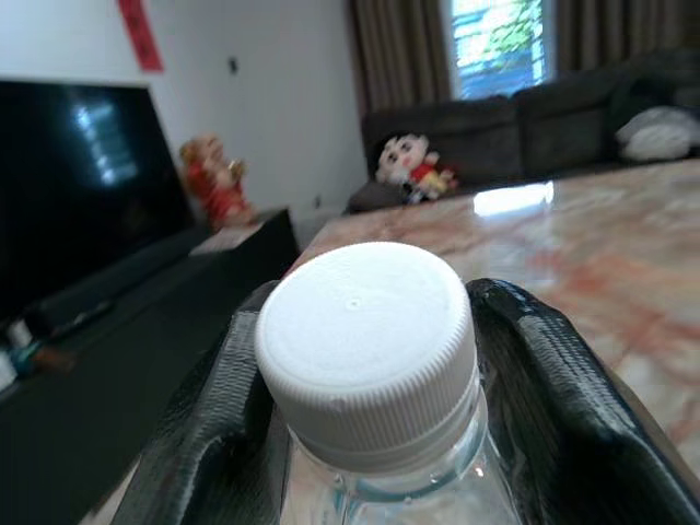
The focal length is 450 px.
How far is the surface at <416, 235> from where the picture was taken? In cm, please. Digits only.
72.0
How far does the white screw cap at <368, 329> lie from the point of view of this shot? In cm, please. Digits only.
6.6
From where the camera sits, does the surface at <505, 254> lie nearer than the surface at <446, 401>? (yes/no)
No.
Tell me the distance between the camera and the surface at <270, 374>. In cm, please. Digits only.
6.3
Could you estimate how far the surface at <446, 354> is from the camera? In cm, please. Digits only.
6.1
